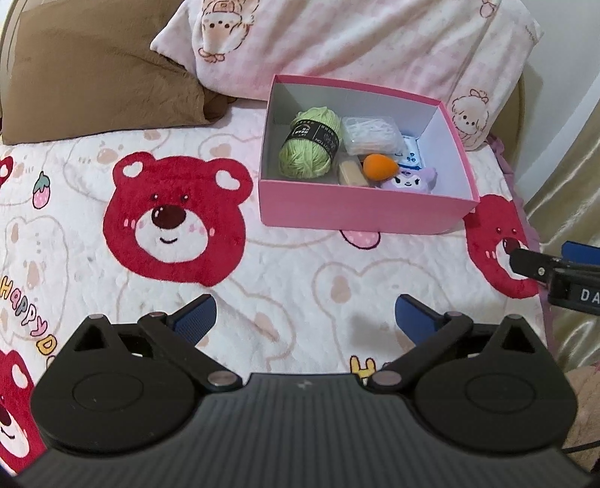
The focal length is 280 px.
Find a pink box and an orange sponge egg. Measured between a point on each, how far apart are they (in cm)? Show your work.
Pink box: at (315, 204), depth ~ 32.7 cm
Orange sponge egg: at (378, 166), depth ~ 38.4 cm
Difference in the image plane ~ 11.1 cm
Depth difference = 38.4 - 32.7 = 5.7 cm
Total distance = sqrt(difference in the image plane**2 + depth difference**2) = sqrt(11.1**2 + 5.7**2) = 12.5 cm
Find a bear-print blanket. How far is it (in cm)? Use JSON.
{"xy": [123, 226], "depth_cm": 34.4}
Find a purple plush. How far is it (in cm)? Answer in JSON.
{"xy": [409, 180], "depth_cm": 39.6}
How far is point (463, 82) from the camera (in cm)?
39.3
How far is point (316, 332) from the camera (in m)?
0.32
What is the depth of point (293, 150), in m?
0.36
